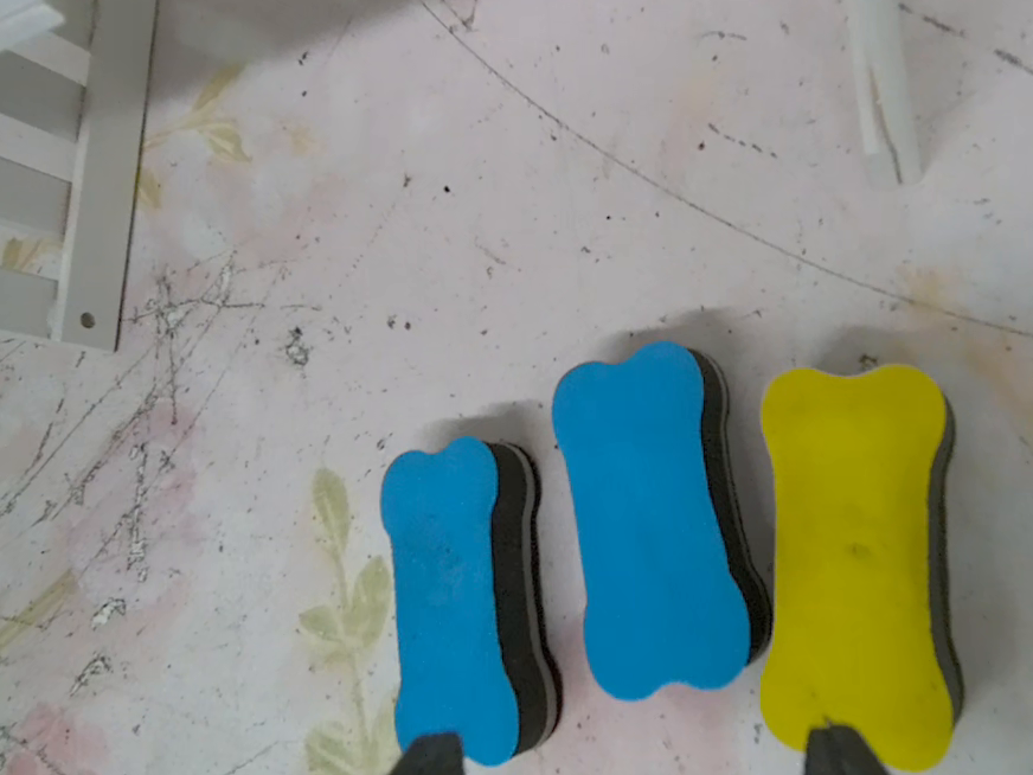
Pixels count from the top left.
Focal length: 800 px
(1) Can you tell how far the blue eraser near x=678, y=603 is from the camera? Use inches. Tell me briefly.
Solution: The depth of the blue eraser near x=678, y=603 is 6.7 in.
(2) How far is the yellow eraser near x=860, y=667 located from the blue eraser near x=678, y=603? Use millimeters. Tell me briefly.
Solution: From the yellow eraser near x=860, y=667 to the blue eraser near x=678, y=603 it is 39 mm.
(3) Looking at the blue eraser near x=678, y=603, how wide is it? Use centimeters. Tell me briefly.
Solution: The real-world width of the blue eraser near x=678, y=603 is close to 3.6 cm.
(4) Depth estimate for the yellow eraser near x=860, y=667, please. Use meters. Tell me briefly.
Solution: The camera is separated from the yellow eraser near x=860, y=667 by 0.153 m.
